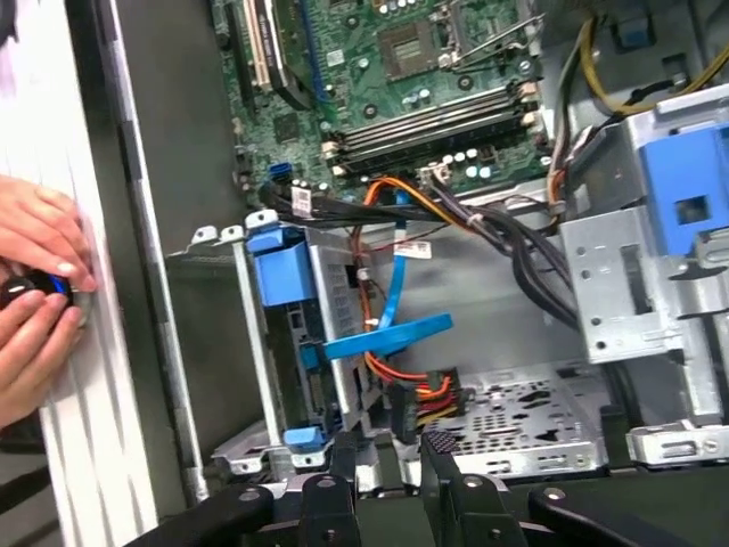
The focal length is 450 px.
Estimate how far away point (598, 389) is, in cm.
28.5
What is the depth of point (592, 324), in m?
0.188
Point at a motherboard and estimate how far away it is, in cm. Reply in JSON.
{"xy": [350, 91], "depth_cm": 36.4}
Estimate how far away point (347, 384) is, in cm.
24.0
